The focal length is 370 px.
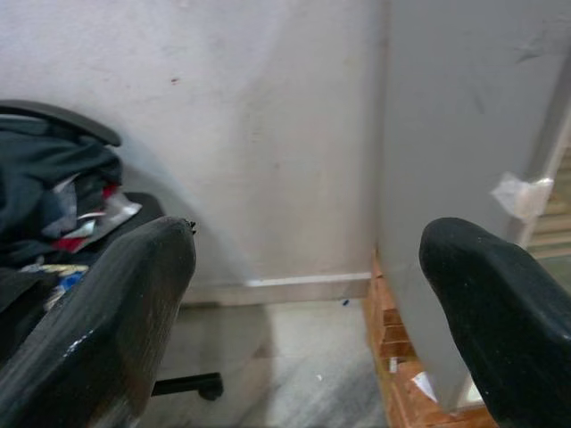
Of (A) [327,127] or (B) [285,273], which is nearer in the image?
(A) [327,127]

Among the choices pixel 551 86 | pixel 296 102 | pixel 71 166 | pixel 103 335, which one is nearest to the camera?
pixel 103 335

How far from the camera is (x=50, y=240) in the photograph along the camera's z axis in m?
0.563

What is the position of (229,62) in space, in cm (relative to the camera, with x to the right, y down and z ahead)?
(-10.5, -29.0, 69.3)

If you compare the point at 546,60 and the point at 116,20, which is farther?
the point at 116,20

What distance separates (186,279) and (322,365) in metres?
0.890

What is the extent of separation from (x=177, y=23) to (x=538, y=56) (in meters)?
0.583

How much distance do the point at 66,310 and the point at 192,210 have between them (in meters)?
0.849

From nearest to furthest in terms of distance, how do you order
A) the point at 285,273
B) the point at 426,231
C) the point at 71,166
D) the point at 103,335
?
1. the point at 103,335
2. the point at 426,231
3. the point at 71,166
4. the point at 285,273

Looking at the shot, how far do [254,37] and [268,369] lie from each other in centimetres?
75.5

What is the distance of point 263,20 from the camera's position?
649mm

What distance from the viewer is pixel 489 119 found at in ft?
1.158

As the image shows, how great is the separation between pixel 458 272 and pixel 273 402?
880 millimetres

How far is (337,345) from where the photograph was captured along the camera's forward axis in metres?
0.937

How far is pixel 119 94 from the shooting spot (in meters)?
0.728

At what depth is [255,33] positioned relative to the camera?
662 millimetres

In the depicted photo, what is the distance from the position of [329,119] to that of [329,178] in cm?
13.9

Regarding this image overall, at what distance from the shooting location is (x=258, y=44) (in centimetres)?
67.4

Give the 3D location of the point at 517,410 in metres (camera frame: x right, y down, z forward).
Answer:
(0.043, 0.036, 0.067)

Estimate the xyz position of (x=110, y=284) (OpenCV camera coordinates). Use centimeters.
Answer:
(-3.0, 1.2, 6.3)

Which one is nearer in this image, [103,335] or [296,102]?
[103,335]

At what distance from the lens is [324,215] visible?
0.891 meters

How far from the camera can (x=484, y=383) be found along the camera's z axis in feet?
0.248
